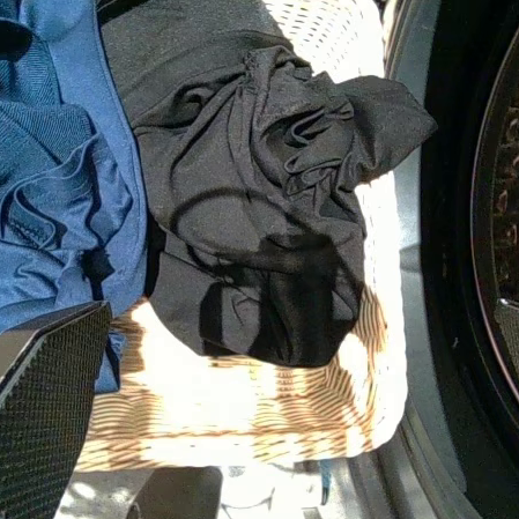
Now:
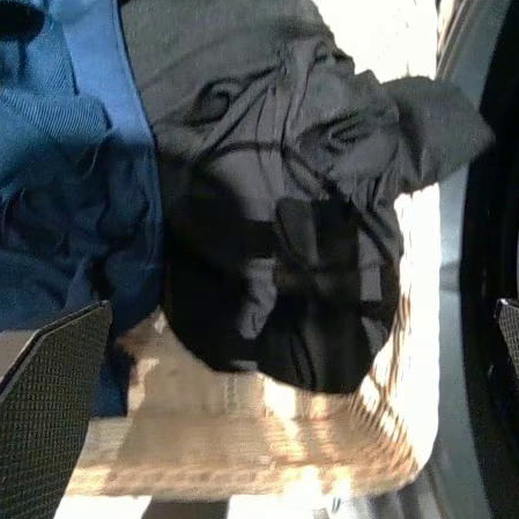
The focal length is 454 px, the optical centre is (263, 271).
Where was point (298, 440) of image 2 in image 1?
[280, 413]
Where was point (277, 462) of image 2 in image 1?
[263, 432]
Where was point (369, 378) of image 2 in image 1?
[342, 351]
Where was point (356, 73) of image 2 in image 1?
[313, 76]
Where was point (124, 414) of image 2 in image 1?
[116, 392]
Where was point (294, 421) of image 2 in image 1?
[275, 397]
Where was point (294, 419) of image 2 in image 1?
[275, 395]
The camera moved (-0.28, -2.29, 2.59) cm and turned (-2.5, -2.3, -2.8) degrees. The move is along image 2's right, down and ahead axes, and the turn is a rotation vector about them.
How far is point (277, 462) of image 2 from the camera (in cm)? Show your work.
In image 1: (263, 432)
Lens distortion: small
Without the rotation = (263, 432) rotated by (2.5, 2.3, 2.8) degrees = (274, 410)
Parallax in y = 410 - 462 = -52 px
Pixels from centre = 410 - 271 = 139 px
Depth = (focal length * move down - pixels from centre * move ahead) / parallax = (454 * (-2.29) - 139 * 2.59) / (-52) = (-1039.66 - 360.01) / (-52) = -1399.67 / (-52) = 26.9 cm
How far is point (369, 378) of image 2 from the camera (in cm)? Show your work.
In image 1: (342, 351)
Lens distortion: small
Without the rotation = (342, 351) rotated by (2.5, 2.3, 2.8) degrees = (357, 335)
Parallax in y = 335 - 378 = -43 px
Pixels from centre = 335 - 271 = 64 px
Depth = (focal length * move down - pixels from centre * move ahead) / parallax = (454 * (-2.29) - 64 * 2.59) / (-43) = (-1039.66 - 165.76) / (-43) = -1205.42 / (-43) = 28.0 cm
